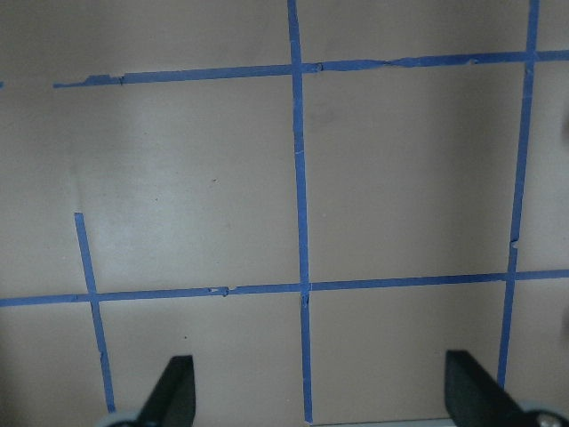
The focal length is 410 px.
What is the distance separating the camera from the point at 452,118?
0.429 metres

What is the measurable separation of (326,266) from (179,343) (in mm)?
200

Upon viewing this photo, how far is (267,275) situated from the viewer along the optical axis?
1.550 ft

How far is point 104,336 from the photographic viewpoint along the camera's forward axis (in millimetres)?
491

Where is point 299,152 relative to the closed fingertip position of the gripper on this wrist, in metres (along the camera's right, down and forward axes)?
(0.002, -0.122, 0.278)

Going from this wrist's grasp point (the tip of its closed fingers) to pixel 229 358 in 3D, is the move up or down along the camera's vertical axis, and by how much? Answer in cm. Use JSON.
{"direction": "down", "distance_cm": 11.8}

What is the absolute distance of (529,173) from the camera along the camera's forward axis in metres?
0.444

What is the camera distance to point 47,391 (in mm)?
510

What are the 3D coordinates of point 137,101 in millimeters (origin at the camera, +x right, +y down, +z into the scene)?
(-153, -115, 425)

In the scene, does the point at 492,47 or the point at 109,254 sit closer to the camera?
the point at 492,47

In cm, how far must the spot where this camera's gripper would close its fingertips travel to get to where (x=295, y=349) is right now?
35.2

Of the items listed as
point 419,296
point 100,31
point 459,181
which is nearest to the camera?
point 100,31

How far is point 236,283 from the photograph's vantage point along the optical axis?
0.475m

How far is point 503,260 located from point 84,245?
473 mm

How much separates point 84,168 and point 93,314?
172mm

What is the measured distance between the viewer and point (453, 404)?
0.137 m

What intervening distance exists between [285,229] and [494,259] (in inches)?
9.41

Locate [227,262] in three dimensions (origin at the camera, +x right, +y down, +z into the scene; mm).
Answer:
(-67, 56, 469)

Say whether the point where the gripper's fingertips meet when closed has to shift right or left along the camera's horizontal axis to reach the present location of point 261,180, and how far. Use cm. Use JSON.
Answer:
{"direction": "left", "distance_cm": 3.8}

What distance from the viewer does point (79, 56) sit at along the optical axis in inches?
16.28

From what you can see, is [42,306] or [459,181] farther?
[42,306]

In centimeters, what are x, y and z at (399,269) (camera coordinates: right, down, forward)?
(12.9, 6.4, 47.1)

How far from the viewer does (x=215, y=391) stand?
51.1cm

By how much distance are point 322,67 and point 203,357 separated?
35.8cm

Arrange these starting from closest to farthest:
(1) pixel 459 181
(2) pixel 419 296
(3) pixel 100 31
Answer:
(3) pixel 100 31 < (1) pixel 459 181 < (2) pixel 419 296

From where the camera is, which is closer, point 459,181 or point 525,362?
point 459,181

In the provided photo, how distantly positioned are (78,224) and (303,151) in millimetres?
260
